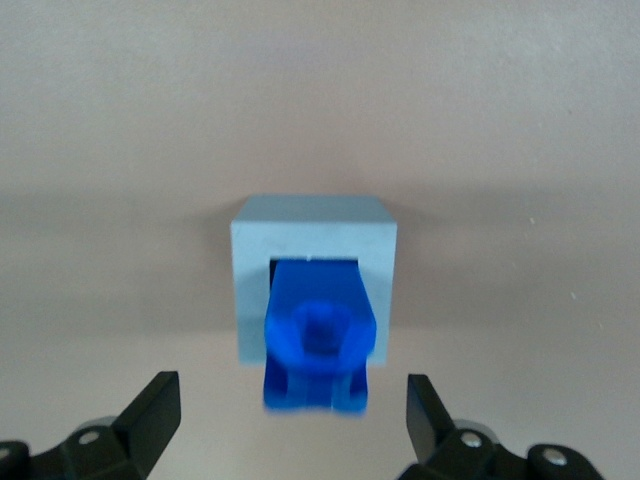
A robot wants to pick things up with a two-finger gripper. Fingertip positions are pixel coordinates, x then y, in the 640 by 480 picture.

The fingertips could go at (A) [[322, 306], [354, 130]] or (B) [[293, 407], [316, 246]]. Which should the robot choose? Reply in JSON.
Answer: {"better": "B", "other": "finger_hits_object"}

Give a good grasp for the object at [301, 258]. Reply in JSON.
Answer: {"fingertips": [[230, 293], [392, 371]]}

